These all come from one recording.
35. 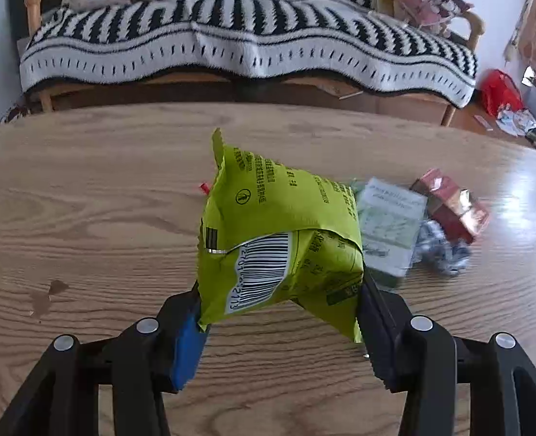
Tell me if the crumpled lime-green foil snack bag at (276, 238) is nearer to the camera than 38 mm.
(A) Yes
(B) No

B

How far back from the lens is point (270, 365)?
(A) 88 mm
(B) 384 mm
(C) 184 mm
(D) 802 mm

C

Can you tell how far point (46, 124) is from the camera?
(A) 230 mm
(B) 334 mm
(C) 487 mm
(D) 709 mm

B

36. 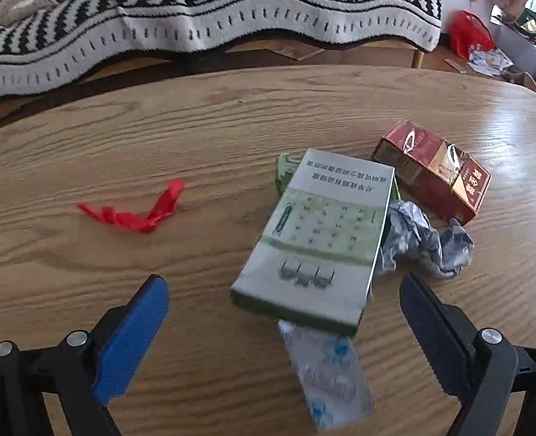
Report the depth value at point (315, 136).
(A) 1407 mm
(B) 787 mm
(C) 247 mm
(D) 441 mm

C

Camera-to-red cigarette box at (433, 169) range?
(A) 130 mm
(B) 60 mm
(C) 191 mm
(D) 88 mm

C

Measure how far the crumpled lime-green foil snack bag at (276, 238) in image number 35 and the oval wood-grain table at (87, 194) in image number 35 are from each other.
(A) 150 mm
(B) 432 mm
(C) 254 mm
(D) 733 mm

C

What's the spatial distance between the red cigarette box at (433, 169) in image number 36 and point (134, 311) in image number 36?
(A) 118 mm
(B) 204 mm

B

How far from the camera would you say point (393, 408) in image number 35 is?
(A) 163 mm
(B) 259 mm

A

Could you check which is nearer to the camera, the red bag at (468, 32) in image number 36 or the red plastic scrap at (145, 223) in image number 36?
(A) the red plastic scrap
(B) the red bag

A

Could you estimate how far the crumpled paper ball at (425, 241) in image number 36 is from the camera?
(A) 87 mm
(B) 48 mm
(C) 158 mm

C

